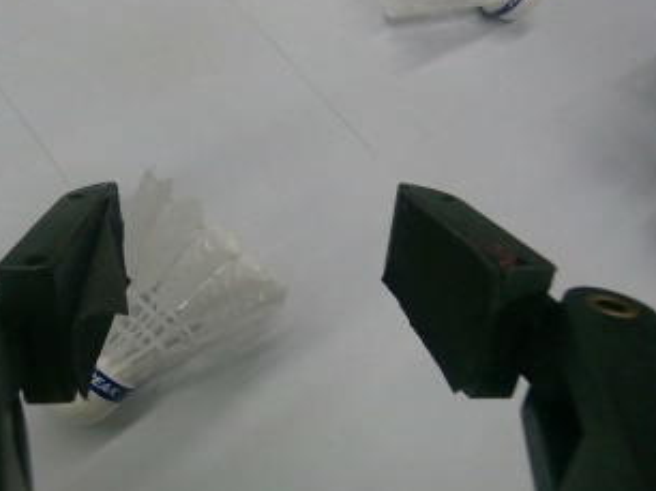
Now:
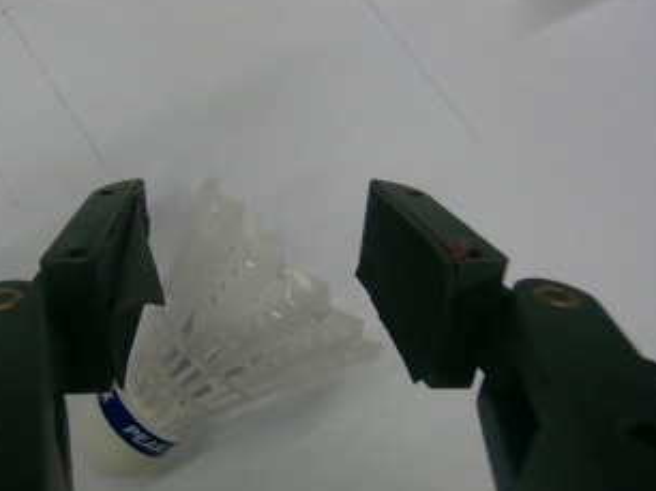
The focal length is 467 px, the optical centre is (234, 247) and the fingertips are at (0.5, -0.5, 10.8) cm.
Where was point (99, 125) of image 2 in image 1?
[60, 146]
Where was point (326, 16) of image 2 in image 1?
[246, 60]
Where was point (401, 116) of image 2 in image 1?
[310, 135]
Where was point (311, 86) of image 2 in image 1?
[236, 113]
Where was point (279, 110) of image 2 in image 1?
[211, 131]
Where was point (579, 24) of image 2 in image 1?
[444, 66]
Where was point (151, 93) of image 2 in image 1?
[103, 121]
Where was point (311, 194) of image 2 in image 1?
[240, 194]
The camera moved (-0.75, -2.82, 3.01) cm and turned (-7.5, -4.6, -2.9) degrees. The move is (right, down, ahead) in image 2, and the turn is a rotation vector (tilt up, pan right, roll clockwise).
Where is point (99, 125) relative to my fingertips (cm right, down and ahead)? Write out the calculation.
Same point in image 1: (60, 146)
Lens distortion: small
Corrected for the turn = (60, 146) rotated by (7.5, 4.6, 2.9) degrees = (103, 75)
Shift in y = 75 - 125 = -50 px
Pixels from centre = 75 - 247 = -172 px
Depth = (focal length * move down - pixels from centre * move ahead) / shift = (467 * (-2.82) - (-172) * 3.01) / (-50) = (-1316.94 - (-517.72)) / (-50) = -799.22 / (-50) = 16.0 cm
Right of the camera = (x - centre x) * depth / focal length = (99 - 234) * 16.0 / 467 = -4.6 cm
Down from the camera = (y - centre y) * depth / focal length = (125 - 247) * 16.0 / 467 = -4.2 cm
Offset = (right, down, depth) - fingertips = (-4.6, -4.2, 16.0) - (0.5, -0.5, 10.8) = (-5.1, -3.7, 5.2) cm
Is that point where the fingertips would close? no
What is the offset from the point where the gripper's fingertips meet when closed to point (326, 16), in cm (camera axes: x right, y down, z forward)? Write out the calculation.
Same point in image 1: (246, 60)
Lens distortion: small
Corrected for the turn = (246, 60) rotated by (7.5, 4.6, 2.9) degrees = (298, -15)
Shift in y = -15 - 16 = -31 px
Pixels from centre = -15 - 247 = -262 px
Depth = (focal length * move down - pixels from centre * move ahead) / shift = (467 * (-2.82) - (-262) * 3.01) / (-31) = (-1316.94 - (-788.62)) / (-31) = -528.32 / (-31) = 17.0 cm
Right of the camera = (x - centre x) * depth / focal length = (326 - 234) * 17.0 / 467 = 3.3 cm
Down from the camera = (y - centre y) * depth / focal length = (16 - 247) * 17.0 / 467 = -8.4 cm
Offset = (right, down, depth) - fingertips = (3.3, -8.4, 17.0) - (0.5, -0.5, 10.8) = (2.8, -7.9, 6.2) cm
Is that point where the fingertips would close? no
